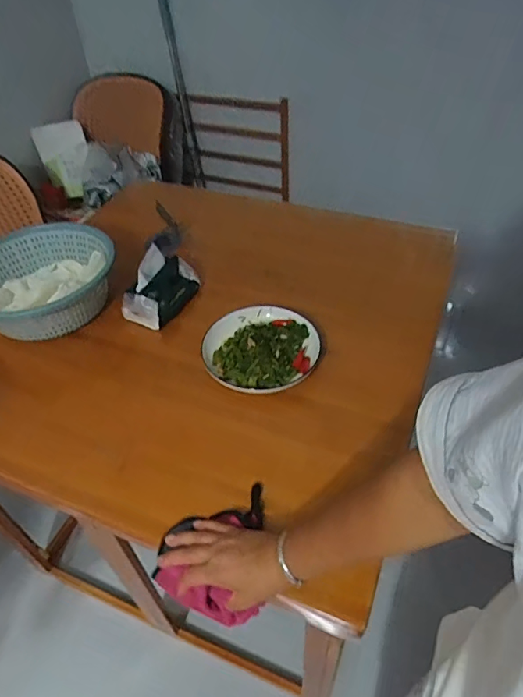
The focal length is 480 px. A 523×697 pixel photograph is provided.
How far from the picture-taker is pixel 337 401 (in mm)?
789

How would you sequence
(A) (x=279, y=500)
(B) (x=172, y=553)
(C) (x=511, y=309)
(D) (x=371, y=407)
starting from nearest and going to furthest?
1. (B) (x=172, y=553)
2. (A) (x=279, y=500)
3. (D) (x=371, y=407)
4. (C) (x=511, y=309)

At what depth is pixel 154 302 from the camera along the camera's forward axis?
0.908 metres

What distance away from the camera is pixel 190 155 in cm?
209.8

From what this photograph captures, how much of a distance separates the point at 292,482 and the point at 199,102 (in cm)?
175.9

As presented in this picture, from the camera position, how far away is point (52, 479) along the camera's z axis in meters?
0.716

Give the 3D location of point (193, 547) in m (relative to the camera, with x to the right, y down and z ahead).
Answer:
(-0.084, 0.249, 0.598)

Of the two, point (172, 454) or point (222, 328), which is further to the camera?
point (222, 328)

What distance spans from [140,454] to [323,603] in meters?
0.344

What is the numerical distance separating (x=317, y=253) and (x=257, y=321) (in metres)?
0.223

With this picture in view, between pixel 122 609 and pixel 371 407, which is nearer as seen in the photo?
pixel 371 407

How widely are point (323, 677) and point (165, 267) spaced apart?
1025mm

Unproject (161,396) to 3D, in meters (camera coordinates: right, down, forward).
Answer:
(-0.171, 0.082, 0.822)

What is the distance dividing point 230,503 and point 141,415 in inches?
9.06

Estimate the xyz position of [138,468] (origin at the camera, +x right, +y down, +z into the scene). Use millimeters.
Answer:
(-186, 182, 725)

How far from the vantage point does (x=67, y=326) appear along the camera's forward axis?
2.994 feet

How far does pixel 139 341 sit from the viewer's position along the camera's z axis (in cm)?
92.3

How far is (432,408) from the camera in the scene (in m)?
0.376

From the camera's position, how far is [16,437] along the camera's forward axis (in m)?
0.781

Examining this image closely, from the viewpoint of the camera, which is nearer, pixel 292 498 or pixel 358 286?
pixel 292 498

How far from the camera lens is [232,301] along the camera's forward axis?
3.142 feet

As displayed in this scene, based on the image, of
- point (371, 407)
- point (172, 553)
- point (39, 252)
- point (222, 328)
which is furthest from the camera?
point (39, 252)

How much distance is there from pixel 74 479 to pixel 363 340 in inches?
21.72
